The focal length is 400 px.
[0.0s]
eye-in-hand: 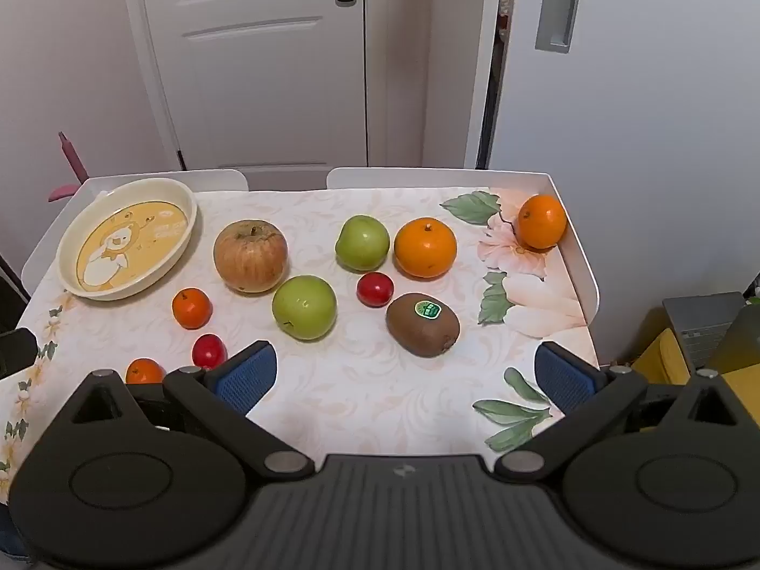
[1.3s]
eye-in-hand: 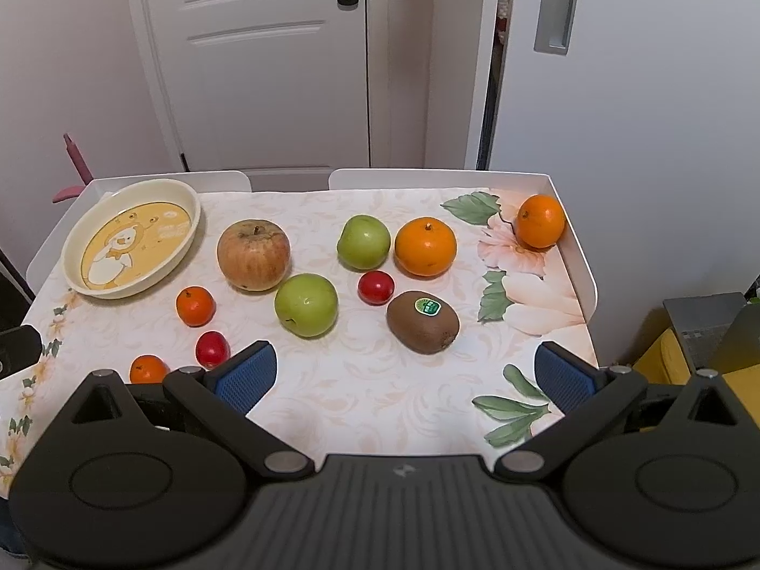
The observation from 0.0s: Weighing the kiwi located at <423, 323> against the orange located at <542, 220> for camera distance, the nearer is the kiwi.
